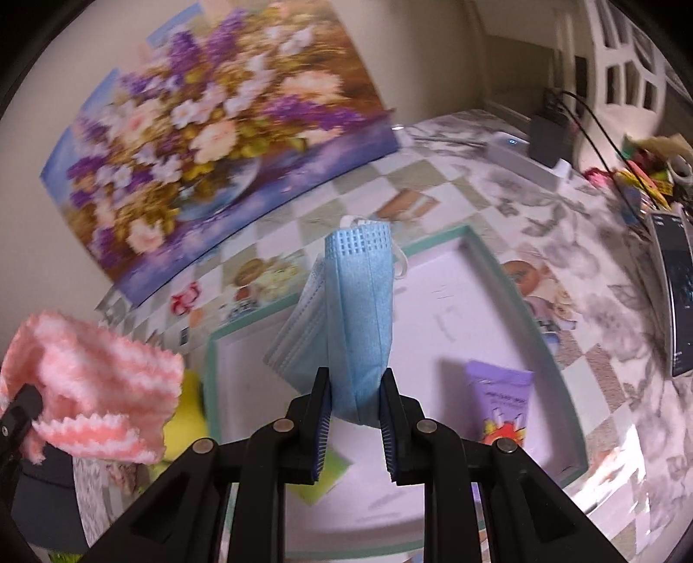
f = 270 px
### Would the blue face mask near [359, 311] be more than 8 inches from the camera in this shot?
No

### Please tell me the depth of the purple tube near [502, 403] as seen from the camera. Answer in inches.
5.7 inches, roughly.

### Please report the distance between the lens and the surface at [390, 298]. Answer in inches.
4.2 inches, roughly.

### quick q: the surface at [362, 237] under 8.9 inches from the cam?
Yes

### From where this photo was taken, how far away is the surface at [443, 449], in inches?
The depth is 2.6 inches.

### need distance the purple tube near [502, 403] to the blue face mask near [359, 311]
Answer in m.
It's about 0.120 meters.

